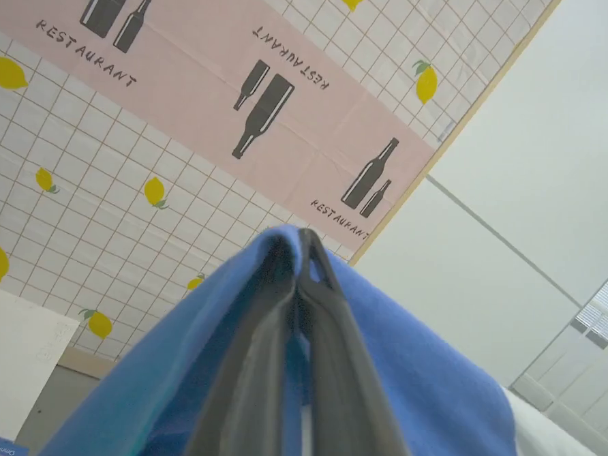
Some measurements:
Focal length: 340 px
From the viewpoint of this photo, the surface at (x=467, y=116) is 77.3 cm away.
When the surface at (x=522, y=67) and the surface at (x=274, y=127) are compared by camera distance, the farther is the surface at (x=522, y=67).
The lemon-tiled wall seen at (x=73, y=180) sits 61.5 cm from the camera.
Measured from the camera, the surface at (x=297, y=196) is 74.4 cm away.
